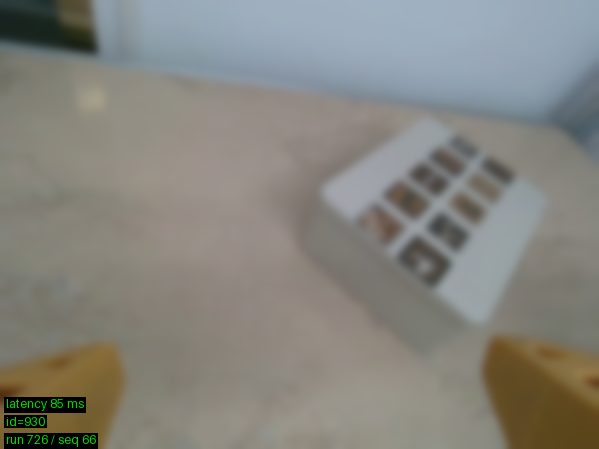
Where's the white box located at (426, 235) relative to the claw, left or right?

right

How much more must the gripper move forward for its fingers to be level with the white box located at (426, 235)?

22.5 centimeters

